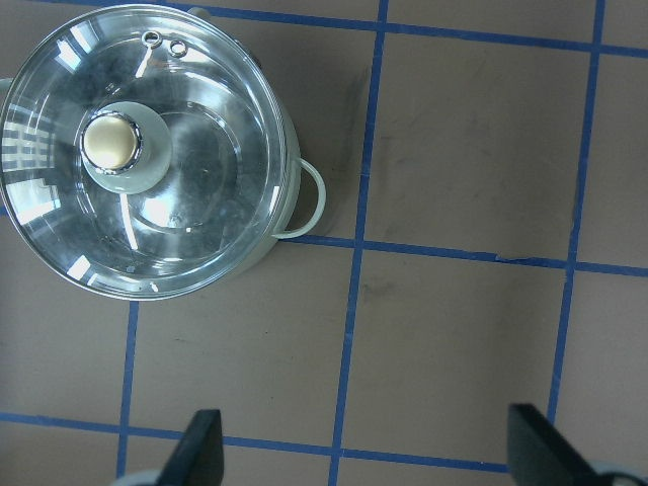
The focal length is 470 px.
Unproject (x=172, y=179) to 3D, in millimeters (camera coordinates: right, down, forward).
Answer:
(-129, -49, 384)

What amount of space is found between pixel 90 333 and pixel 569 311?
0.54 metres

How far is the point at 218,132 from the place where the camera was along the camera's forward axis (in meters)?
0.40

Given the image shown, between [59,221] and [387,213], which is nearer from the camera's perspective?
[59,221]

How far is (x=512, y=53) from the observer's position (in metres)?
0.51

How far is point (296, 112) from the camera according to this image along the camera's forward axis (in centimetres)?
51.4

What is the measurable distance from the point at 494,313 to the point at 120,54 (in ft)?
1.47

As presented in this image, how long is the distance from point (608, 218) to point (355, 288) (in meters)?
0.29

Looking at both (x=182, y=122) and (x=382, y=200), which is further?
(x=382, y=200)

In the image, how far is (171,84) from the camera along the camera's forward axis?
397 mm

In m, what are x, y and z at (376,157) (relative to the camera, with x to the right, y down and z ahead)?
(0.051, -0.091, 0.516)

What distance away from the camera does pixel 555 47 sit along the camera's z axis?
0.51 metres

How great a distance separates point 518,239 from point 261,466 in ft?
1.27

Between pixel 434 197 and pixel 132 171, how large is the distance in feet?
1.04

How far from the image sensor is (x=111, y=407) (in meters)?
0.53

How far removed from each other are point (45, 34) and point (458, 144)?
18.53 inches

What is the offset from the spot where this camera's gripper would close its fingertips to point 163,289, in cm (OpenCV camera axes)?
(-14.8, -2.0, 22.6)

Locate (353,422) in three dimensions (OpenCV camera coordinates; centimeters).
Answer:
(2.7, 20.8, 53.1)

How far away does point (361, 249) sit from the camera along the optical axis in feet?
1.71

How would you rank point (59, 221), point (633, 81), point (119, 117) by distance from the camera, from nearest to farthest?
1. point (119, 117)
2. point (59, 221)
3. point (633, 81)

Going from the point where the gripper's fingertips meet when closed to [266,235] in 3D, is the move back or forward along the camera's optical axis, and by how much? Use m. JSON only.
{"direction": "forward", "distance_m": 0.243}

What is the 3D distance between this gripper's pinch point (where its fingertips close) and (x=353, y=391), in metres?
0.39

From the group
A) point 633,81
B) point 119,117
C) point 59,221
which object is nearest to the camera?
point 119,117

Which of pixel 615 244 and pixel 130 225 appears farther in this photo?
pixel 615 244

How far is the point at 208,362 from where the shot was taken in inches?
20.86

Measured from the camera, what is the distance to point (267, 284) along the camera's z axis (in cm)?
52.4

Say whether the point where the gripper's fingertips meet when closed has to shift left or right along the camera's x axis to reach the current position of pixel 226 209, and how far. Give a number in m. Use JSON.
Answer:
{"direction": "left", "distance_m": 0.100}
